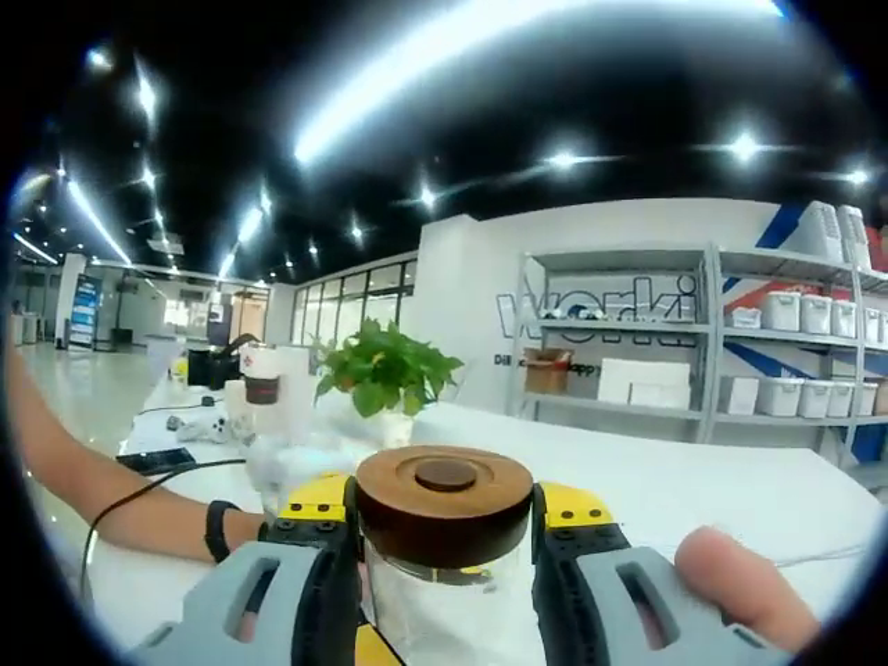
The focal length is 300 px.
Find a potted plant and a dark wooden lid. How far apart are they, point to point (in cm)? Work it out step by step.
Potted plant: at (393, 373), depth ≈ 67.9 cm
Dark wooden lid: at (441, 507), depth ≈ 8.5 cm
Offset across the image ≈ 14.2 cm
Depth offset = 67.9 - 8.5 = 59.4 cm
Straight-line distance = sqrt(offset across the image^2 + depth offset^2) = sqrt(14.2^2 + 59.4^2) = 61.1 cm
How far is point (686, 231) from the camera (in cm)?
195.9
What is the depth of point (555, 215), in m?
2.753
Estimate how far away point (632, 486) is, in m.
0.455
